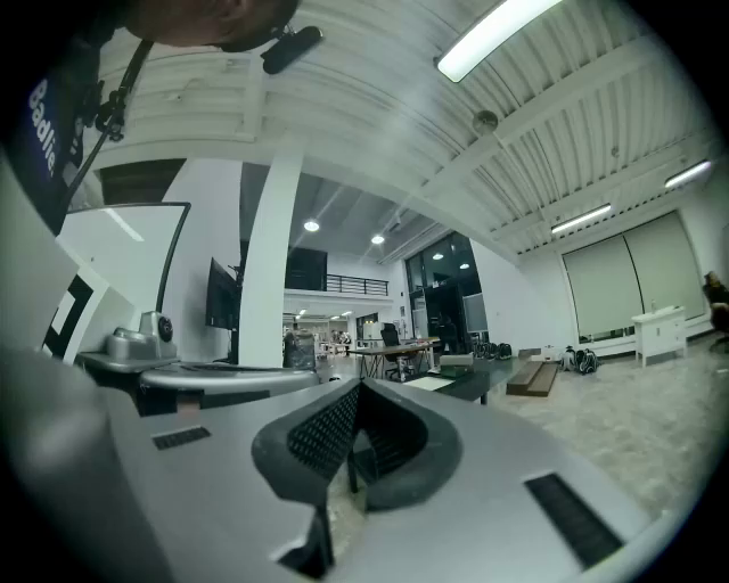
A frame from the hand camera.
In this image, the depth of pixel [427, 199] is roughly 182 cm.
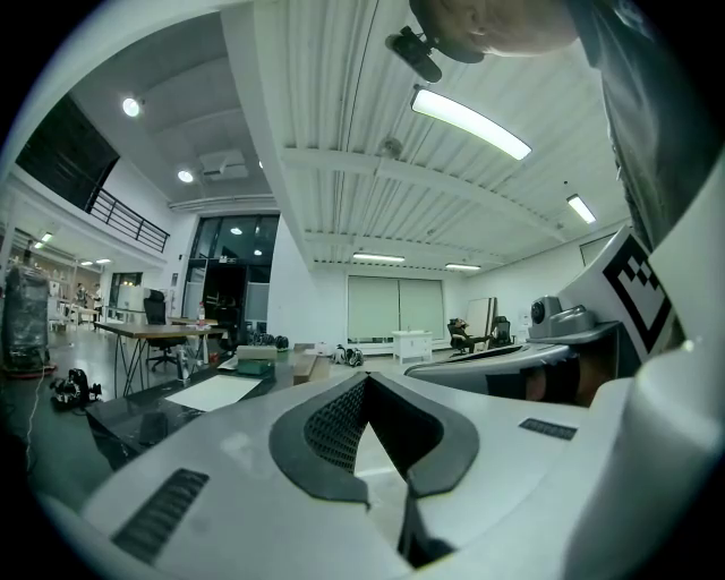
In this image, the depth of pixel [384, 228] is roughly 317 cm.
